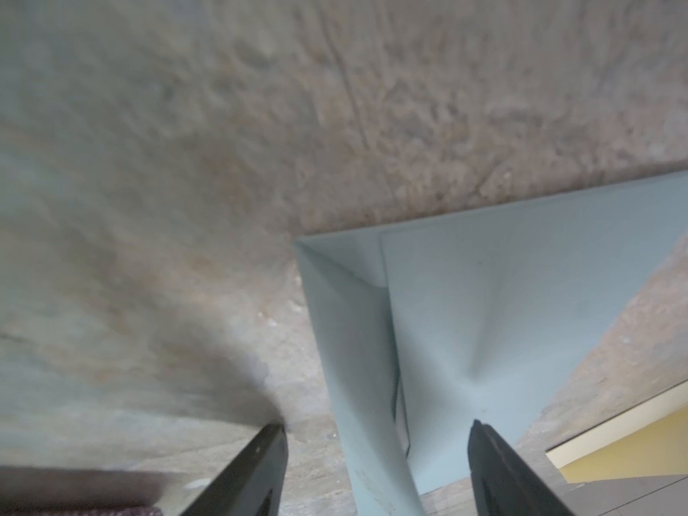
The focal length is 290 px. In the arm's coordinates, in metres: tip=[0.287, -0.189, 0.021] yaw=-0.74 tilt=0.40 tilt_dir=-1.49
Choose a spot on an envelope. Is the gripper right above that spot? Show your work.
Envelope: pixel (520, 314)
Going straight down, the gripper lands at: (370, 407)
Gap right in the image ≈ 0.047 m
Gap up in the image ≈ 0.033 m
Image right, in the arm's axes = (cos(yaw), sin(yaw)) = (cos(-0.74), sin(-0.74)) = (0.738, -0.674)
Image up, in the arm's axes = (-sin(yaw), cos(yaw)) = (0.674, 0.738)
Move = gap right × image right + gap up × image up = 0.047 × (0.738, -0.674) + 0.033 × (0.674, 0.738) = (0.057, -0.007) m
Target = tip + move = (0.287, -0.189) + (0.057, -0.007) = (0.344, -0.196) m
Distance to move = √(0.057² + (-0.007)²) = 0.057 m
Lined up (within 0.02 m)? 0.057 ≥ 0.02, so no
